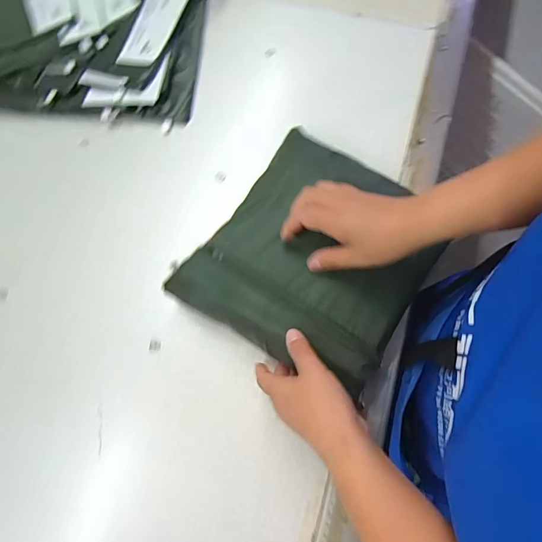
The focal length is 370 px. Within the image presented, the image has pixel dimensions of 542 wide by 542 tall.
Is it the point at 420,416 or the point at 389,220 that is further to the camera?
the point at 420,416

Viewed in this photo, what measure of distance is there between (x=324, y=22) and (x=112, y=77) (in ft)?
1.184

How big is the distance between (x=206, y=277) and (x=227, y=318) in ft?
0.169

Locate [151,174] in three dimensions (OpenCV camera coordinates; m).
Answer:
(-0.186, -0.150, 0.574)

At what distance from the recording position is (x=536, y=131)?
1258 mm

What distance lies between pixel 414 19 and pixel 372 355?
57.0 cm

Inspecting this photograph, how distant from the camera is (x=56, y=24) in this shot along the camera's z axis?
588 mm

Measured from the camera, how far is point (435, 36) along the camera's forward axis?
0.605 meters

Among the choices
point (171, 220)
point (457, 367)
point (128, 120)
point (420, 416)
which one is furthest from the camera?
point (171, 220)

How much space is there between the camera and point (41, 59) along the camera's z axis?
57.4 cm

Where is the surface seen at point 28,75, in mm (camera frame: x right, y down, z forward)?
(-374, -301, 569)

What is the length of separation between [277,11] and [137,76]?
0.271 m

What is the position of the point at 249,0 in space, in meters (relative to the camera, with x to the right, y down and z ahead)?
(-0.036, -0.458, 0.626)

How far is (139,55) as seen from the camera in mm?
570

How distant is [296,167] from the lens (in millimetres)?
454

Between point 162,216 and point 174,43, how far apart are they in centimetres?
26.8

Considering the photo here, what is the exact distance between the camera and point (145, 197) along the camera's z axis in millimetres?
579

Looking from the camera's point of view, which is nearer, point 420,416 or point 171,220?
point 420,416

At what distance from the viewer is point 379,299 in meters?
0.391

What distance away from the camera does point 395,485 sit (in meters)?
0.265

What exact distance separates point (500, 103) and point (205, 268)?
1.341m

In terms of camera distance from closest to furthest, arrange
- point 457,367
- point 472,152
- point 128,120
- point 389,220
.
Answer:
1. point 457,367
2. point 389,220
3. point 128,120
4. point 472,152

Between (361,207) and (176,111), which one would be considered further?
(176,111)
